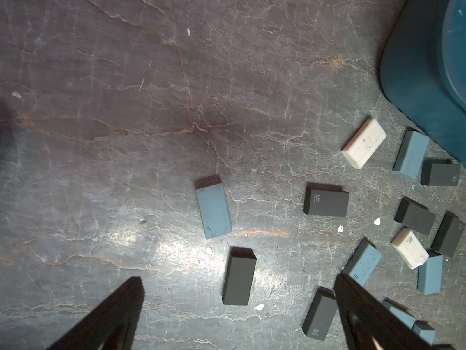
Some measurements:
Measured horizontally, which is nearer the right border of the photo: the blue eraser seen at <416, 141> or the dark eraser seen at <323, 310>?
The blue eraser.
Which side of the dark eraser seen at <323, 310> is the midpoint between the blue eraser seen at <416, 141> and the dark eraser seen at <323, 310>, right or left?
Right.
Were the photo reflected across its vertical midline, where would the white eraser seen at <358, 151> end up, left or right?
Left.
